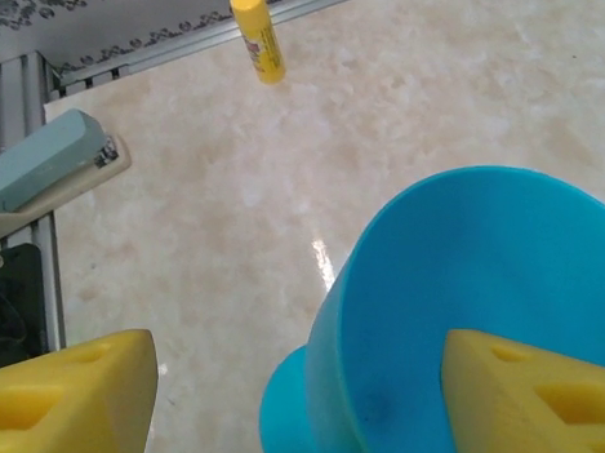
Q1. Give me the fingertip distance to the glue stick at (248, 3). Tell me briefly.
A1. Approximately 33.7cm.

